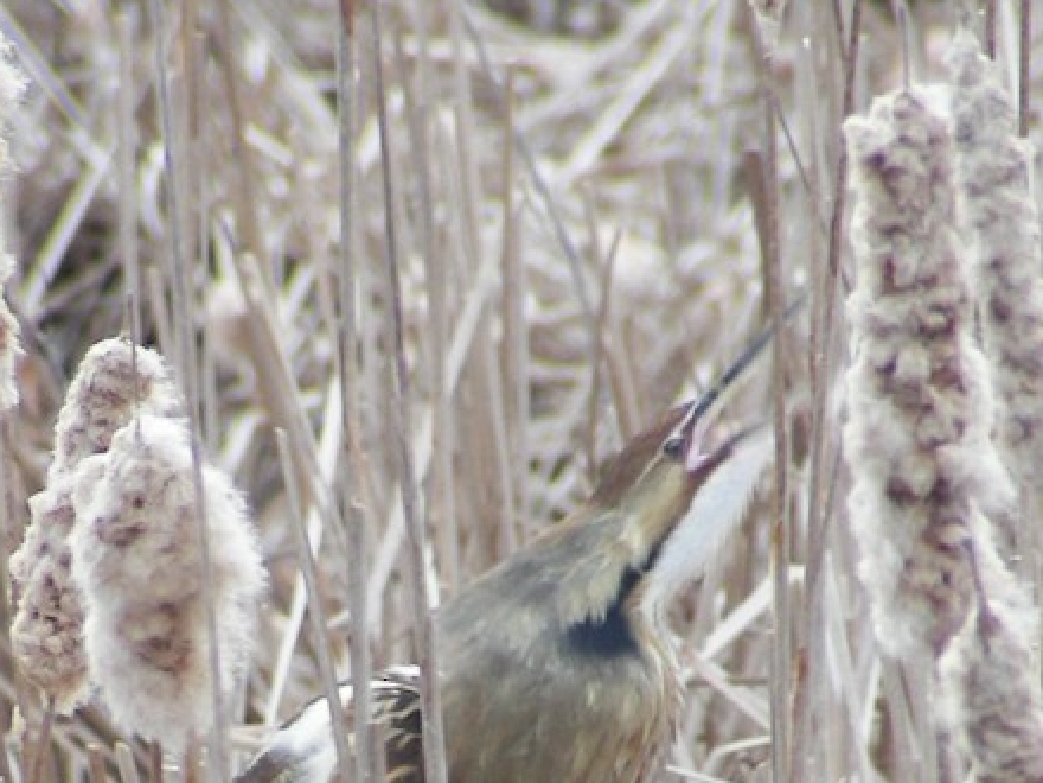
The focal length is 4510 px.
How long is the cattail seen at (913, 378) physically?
0.19 m
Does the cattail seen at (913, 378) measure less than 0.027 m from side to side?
no
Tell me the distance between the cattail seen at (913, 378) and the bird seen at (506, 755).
0.91 m
